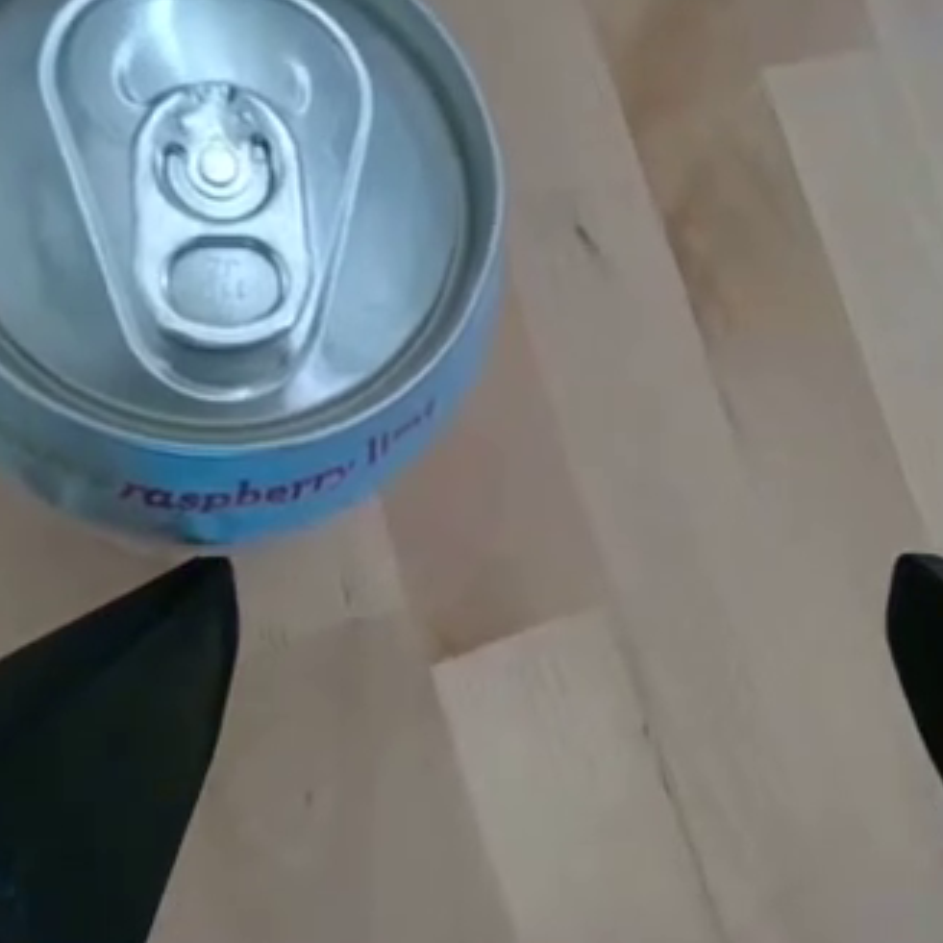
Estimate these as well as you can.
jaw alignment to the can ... Left: 3.9 cm, up: 4.6 cm
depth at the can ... 9.5 cm
